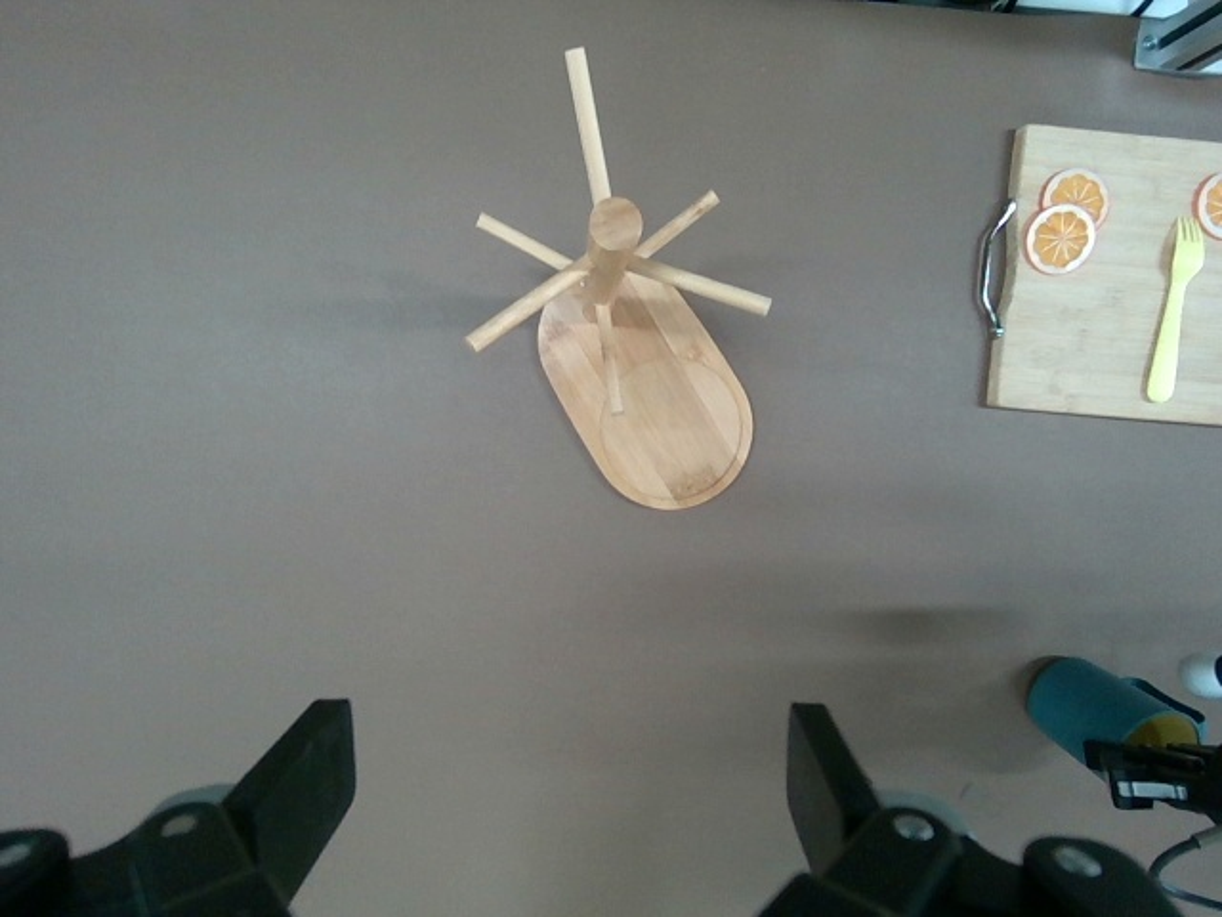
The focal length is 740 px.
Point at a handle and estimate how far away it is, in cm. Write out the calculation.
Location: (1165, 363)
Edge pixels: (1158, 402), (1178, 284)
Span in pixels = sqrt((1178 - 1158)^2 + (402 - 284)^2) = 120 px
Actual span: about 10.2 cm
Distance from the camera = focal length * actual span / span in pixels = 740 * 10.2 / 120 = 62.9 cm
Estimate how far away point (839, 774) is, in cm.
12.2
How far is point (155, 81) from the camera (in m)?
0.584
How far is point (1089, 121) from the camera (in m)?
0.633
